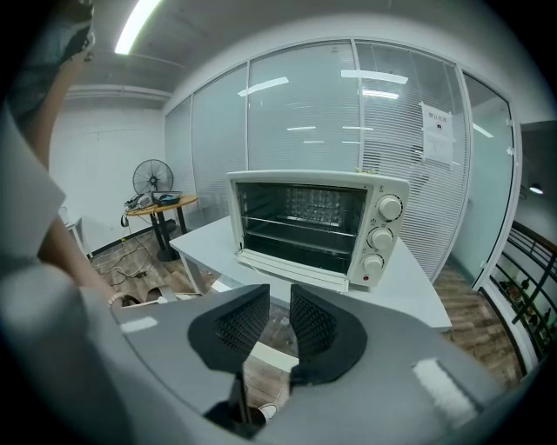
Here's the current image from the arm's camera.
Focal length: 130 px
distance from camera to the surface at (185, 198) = 1.47 meters
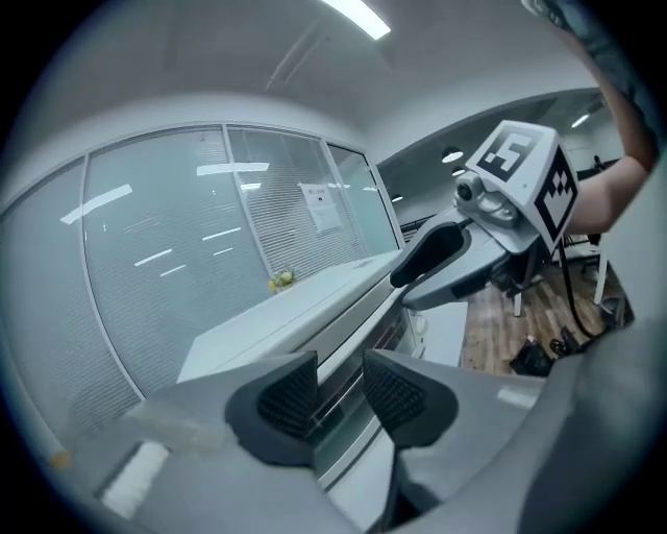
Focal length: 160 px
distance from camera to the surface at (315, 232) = 1.30 meters
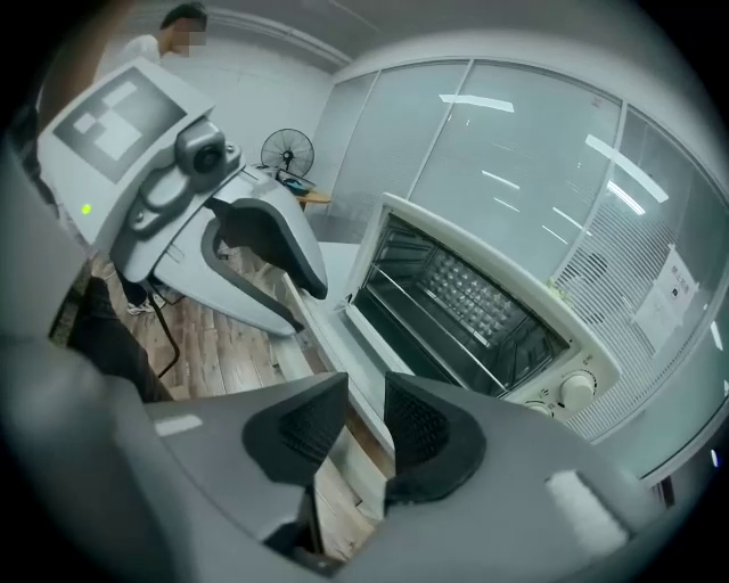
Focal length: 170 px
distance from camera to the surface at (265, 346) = 0.99 meters
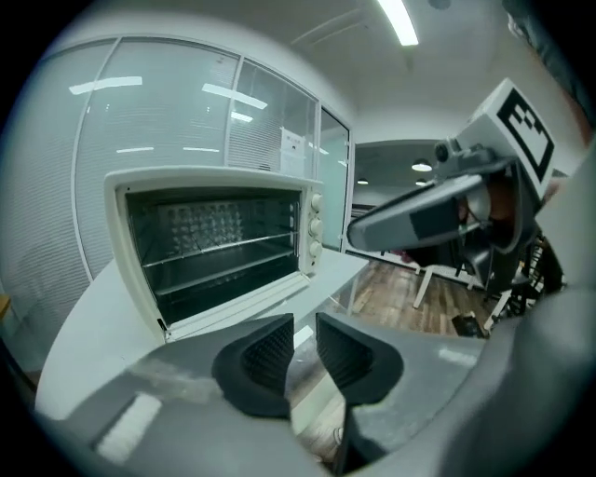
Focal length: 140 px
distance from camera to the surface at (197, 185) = 0.16 meters
